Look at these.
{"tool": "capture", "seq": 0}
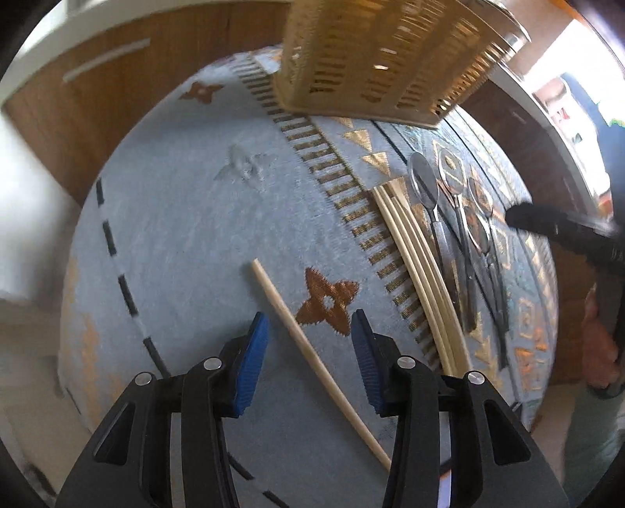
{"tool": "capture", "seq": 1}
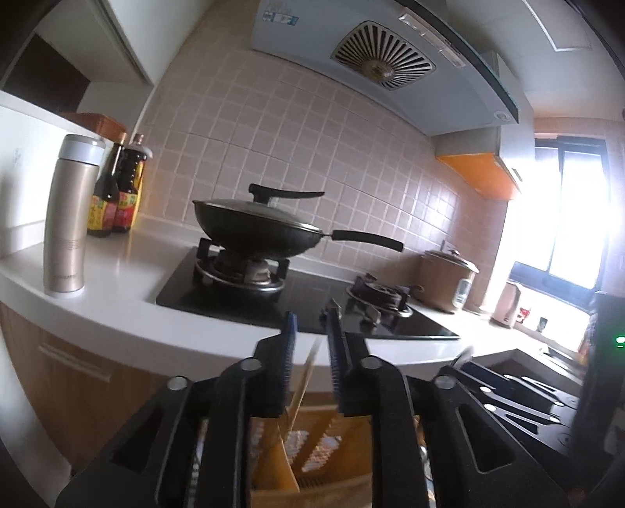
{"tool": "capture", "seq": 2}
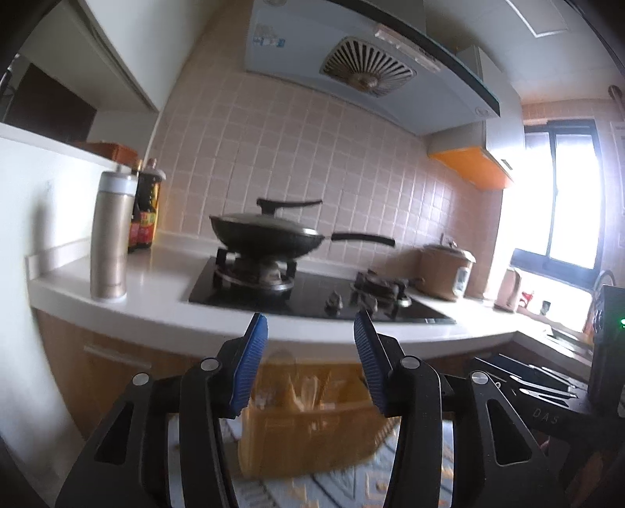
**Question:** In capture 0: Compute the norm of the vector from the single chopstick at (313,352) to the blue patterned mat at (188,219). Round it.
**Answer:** 11 centimeters

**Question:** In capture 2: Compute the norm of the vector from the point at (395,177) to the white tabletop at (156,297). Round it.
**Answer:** 105 centimeters

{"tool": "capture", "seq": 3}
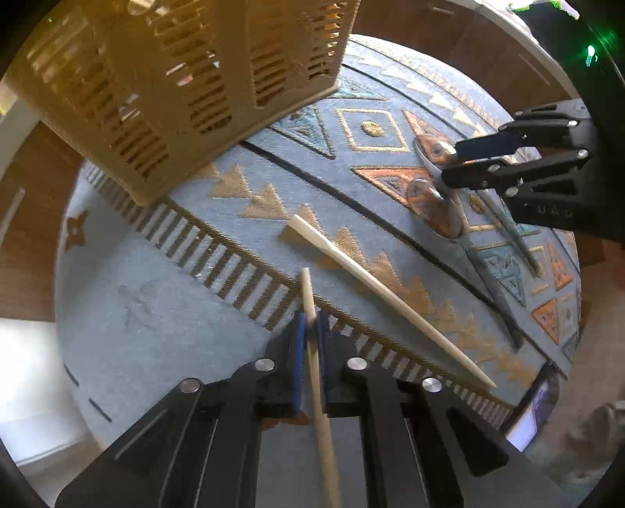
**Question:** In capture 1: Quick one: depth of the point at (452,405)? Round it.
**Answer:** 5 centimeters

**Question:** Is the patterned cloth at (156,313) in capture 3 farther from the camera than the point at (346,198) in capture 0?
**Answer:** no

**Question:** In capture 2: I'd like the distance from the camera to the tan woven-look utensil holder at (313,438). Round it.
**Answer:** 19 centimeters

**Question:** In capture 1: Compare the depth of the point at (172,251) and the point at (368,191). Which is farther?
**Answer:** the point at (368,191)

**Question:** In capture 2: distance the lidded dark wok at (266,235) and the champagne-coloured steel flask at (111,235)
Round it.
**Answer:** 32 centimeters

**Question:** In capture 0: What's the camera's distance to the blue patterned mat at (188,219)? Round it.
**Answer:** 13 centimeters

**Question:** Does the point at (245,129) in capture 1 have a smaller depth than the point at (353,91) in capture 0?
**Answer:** no

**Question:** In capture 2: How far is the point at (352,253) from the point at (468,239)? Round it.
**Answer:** 84 centimeters

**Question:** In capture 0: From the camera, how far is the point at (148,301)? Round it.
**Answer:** 11 centimeters

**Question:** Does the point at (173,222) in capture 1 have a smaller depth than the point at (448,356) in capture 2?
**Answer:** no

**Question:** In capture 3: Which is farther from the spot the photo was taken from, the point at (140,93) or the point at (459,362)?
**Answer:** the point at (459,362)

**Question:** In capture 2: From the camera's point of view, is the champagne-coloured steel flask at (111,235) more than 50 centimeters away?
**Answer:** no

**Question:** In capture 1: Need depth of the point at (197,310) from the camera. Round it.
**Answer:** 32 centimeters

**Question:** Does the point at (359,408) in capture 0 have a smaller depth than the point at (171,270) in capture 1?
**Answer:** yes

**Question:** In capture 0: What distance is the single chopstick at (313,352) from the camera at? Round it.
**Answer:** 13 centimeters

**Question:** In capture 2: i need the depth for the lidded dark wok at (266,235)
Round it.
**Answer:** 51 centimeters

